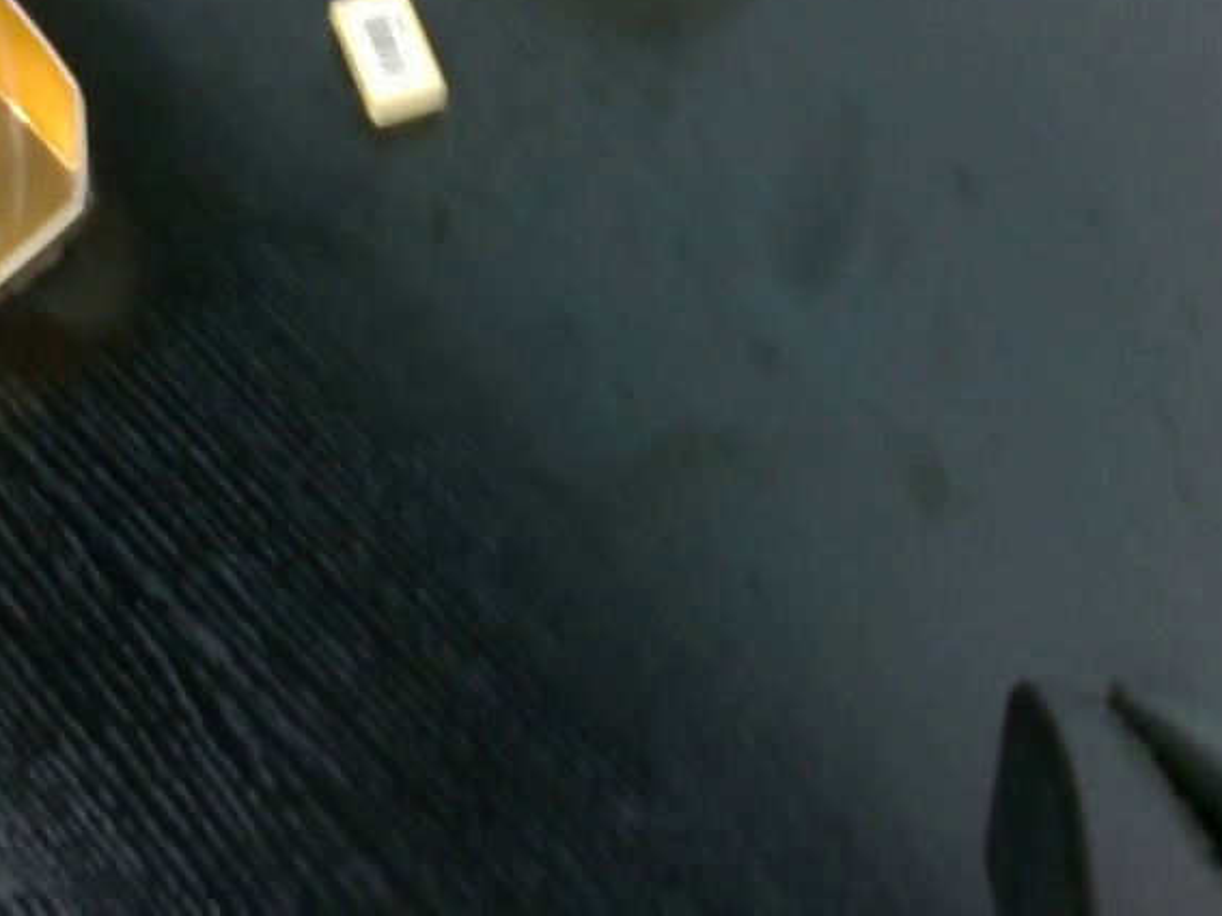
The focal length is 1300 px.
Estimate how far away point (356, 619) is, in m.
0.358
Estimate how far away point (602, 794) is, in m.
0.363
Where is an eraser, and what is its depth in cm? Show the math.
Position in the image: (389, 52)
Endpoints: (351, 68), (426, 39)
Apparent size = sqrt((426 - 351)^2 + (68 - 39)^2) = 80 px
Physical size: about 2.5 cm
Depth = focal length * physical size / apparent size = 1300 * 2.5 / 80 = 40.6 cm
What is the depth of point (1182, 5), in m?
0.485
